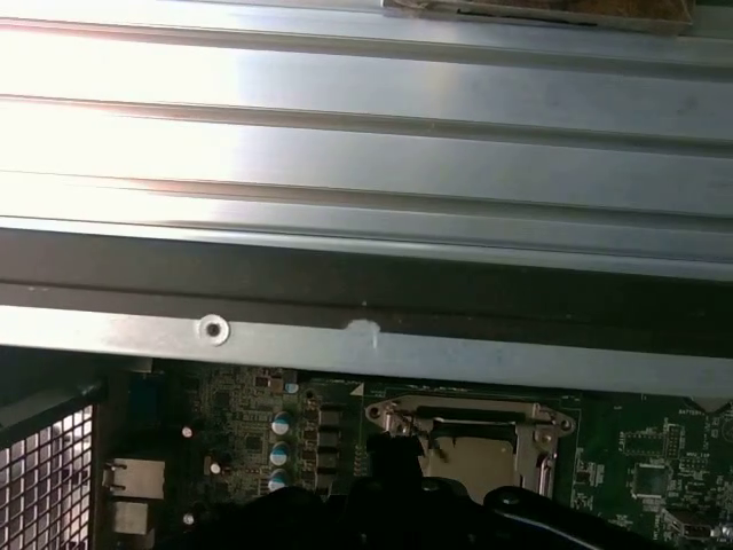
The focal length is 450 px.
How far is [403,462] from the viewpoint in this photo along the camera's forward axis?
129 millimetres

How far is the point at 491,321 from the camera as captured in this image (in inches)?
2.82

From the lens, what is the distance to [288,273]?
7.1 centimetres

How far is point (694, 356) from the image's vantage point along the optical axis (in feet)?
0.236

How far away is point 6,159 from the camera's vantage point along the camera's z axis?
248mm

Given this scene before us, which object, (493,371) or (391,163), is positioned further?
(391,163)

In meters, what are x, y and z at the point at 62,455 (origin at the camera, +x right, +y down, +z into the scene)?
(-0.115, 0.066, 0.170)

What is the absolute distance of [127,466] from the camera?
0.643 feet

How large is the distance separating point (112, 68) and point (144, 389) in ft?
0.563

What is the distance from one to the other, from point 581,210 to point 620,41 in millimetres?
92

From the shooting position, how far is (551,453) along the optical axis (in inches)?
8.71

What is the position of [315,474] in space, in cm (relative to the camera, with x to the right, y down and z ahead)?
(-2.5, 9.6, 22.2)

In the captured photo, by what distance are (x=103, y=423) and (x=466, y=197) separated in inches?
8.21

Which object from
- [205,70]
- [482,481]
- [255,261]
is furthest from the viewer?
[205,70]

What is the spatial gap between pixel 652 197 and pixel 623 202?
0.016m

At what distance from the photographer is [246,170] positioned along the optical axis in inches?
9.89

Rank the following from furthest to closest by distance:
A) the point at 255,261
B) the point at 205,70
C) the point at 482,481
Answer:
1. the point at 205,70
2. the point at 482,481
3. the point at 255,261

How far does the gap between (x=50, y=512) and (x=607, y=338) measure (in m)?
0.196

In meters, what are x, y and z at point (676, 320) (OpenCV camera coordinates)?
(0.049, 0.006, 0.072)

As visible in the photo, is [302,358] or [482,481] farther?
[482,481]

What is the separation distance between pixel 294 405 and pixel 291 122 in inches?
5.91

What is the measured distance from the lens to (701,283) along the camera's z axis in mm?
71

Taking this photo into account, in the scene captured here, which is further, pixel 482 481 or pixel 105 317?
pixel 482 481
